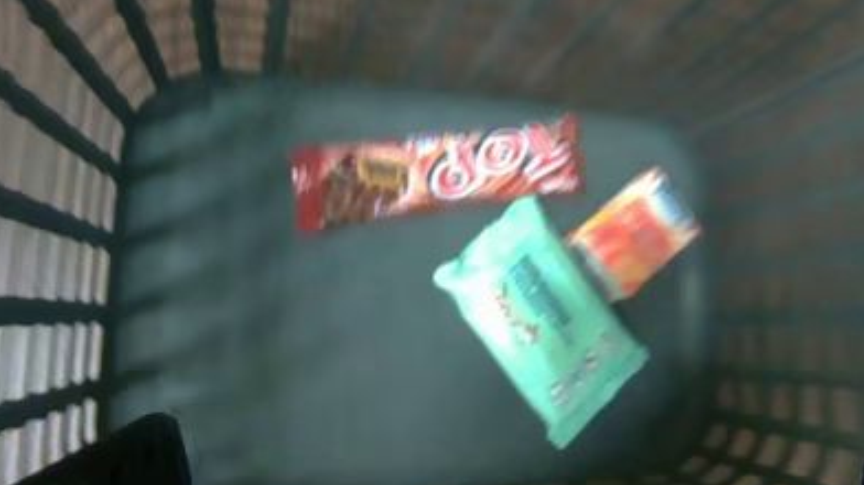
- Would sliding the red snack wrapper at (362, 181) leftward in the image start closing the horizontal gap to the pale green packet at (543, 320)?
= no
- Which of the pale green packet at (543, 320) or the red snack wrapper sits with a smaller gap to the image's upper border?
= the red snack wrapper
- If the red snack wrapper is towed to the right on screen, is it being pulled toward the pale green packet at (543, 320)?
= yes
